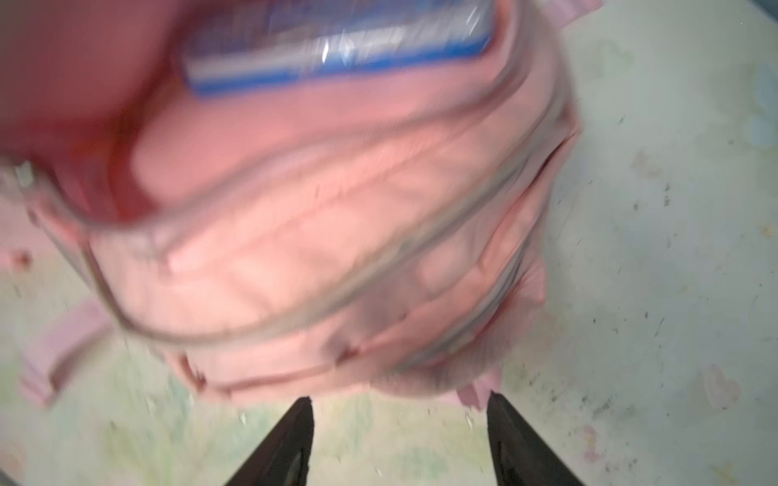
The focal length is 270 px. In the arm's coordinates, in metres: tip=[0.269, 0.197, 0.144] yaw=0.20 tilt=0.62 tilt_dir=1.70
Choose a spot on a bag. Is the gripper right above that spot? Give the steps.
Bag: pixel (304, 233)
Going straight down, the gripper lands at: (384, 347)
Offset right in the image: about -0.038 m
Offset up in the image: about 0.062 m
Image right, in the arm's axes = (cos(yaw), sin(yaw)) = (cos(0.20), sin(0.20)) = (0.980, 0.199)
Image up, in the arm's axes = (-sin(yaw), cos(yaw)) = (-0.199, 0.980)
Move = offset right * image right + offset up * image up = -0.038 * (0.980, 0.199) + 0.062 * (-0.199, 0.980) = (-0.050, 0.053) m
New position = tip + move = (0.269, 0.197) + (-0.050, 0.053) = (0.219, 0.250) m
Length of the move = sqrt((-0.050)^2 + 0.053^2) = 0.073 m
Lined up (within 0.02 m)? 0.073 >= 0.02, so no
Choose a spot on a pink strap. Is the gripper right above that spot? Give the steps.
Pink strap: pixel (77, 329)
Going straight down, the gripper lands at: (384, 347)
Offset right in the image: about -0.230 m
Offset up in the image: about 0.016 m
Image right, in the arm's axes = (cos(yaw), sin(yaw)) = (cos(0.20), sin(0.20)) = (0.980, 0.199)
Image up, in the arm's axes = (-sin(yaw), cos(yaw)) = (-0.199, 0.980)
Move = offset right * image right + offset up * image up = -0.230 * (0.980, 0.199) + 0.016 * (-0.199, 0.980) = (-0.229, -0.030) m
New position = tip + move = (0.269, 0.197) + (-0.229, -0.030) = (0.040, 0.167) m
Length of the move = sqrt((-0.229)^2 + (-0.030)^2) = 0.231 m
Lined up (within 0.02 m)? 0.231 >= 0.02, so no
